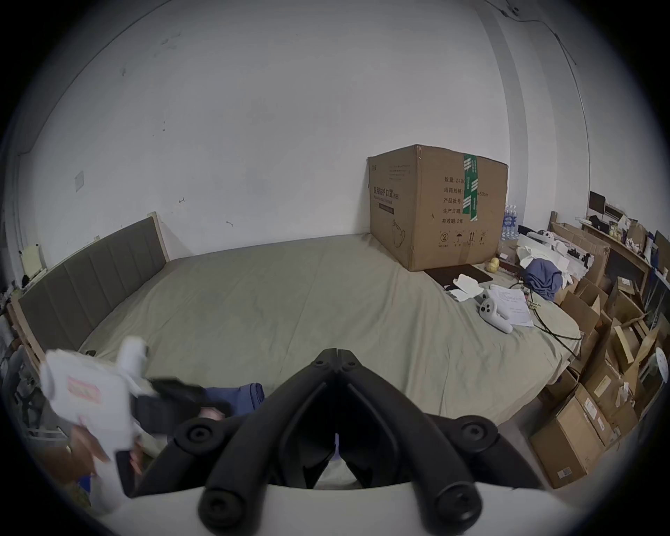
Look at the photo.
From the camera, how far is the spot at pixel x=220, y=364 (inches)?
about 15.5 in
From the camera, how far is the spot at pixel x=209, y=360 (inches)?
about 15.8 in
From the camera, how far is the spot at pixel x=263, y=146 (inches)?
about 39.3 in
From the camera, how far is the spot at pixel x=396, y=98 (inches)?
about 36.6 in
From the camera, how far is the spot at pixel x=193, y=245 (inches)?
about 46.1 in
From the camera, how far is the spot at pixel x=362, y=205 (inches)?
about 49.1 in
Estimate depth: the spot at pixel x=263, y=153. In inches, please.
about 40.1 in
